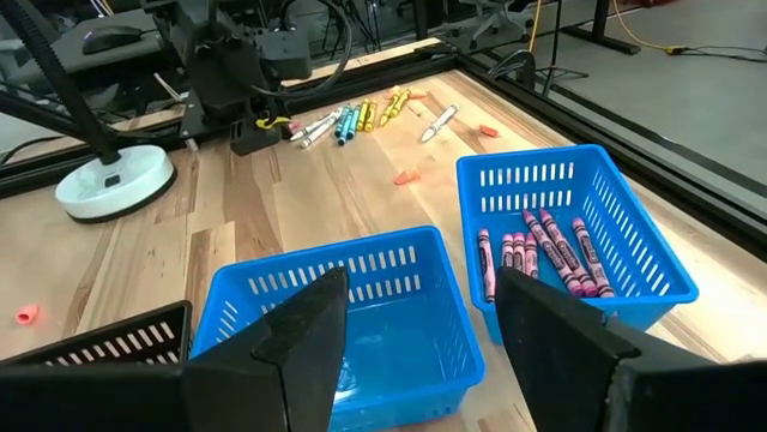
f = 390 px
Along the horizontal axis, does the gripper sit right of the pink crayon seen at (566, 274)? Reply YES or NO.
NO
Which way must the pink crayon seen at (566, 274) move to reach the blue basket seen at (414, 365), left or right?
left
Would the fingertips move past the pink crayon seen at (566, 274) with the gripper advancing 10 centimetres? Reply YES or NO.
NO
